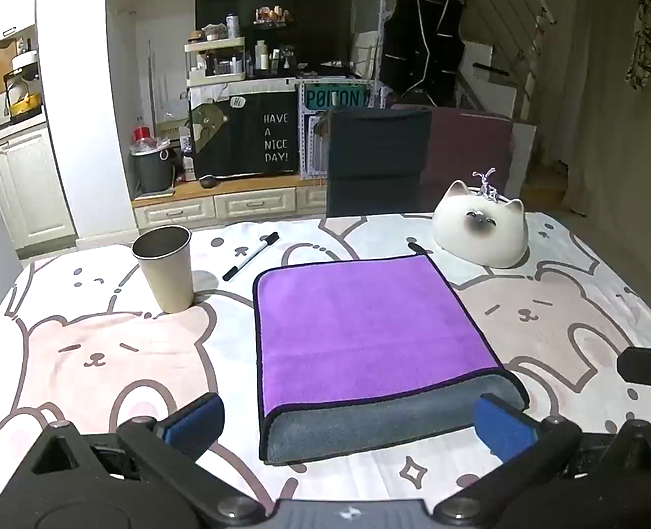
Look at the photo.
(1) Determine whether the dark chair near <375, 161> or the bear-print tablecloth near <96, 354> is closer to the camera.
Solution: The bear-print tablecloth.
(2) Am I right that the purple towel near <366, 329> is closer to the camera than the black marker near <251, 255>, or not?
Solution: Yes.
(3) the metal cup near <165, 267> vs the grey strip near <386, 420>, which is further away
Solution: The metal cup.
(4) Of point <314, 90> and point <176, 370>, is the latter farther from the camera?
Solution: No.
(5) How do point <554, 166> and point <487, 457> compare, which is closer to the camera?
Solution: Point <487, 457>.
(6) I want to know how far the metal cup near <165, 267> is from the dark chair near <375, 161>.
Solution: Approximately 1011 millimeters.
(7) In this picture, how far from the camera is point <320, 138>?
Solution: Approximately 2075 millimeters.
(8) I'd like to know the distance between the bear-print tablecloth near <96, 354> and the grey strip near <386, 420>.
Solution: Approximately 382 millimeters.
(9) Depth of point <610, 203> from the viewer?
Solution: Approximately 2310 millimeters.
